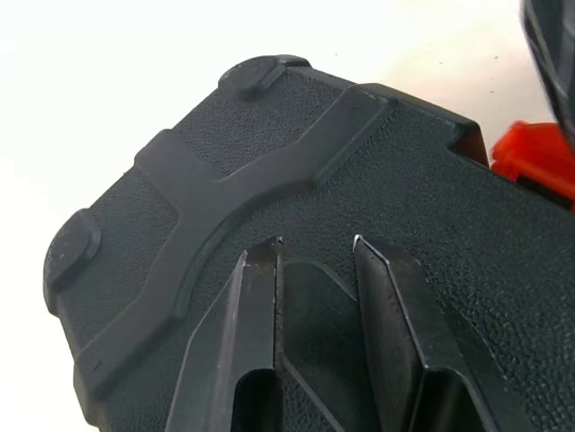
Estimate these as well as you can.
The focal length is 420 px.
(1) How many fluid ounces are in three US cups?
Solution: There are 24 US fluid ounces in three US cups.
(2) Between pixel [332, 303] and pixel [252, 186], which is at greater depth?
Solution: pixel [252, 186]
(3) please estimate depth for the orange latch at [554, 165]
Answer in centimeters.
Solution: 10.4
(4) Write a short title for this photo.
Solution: Gripper Over a Black Case
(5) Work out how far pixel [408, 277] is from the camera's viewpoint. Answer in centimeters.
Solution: 7.8
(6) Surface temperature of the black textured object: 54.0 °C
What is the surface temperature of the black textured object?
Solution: The surface temperature of the black textured object is 54.0 °C.
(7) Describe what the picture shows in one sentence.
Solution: Two dark gripper fingers reach over a textured black plastic case with raised ridges, which sits on a pale surface with a bright red-orange part at its right side.
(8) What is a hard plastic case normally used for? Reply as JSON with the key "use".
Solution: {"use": "storing, carrying and protecting tools or equipment"}
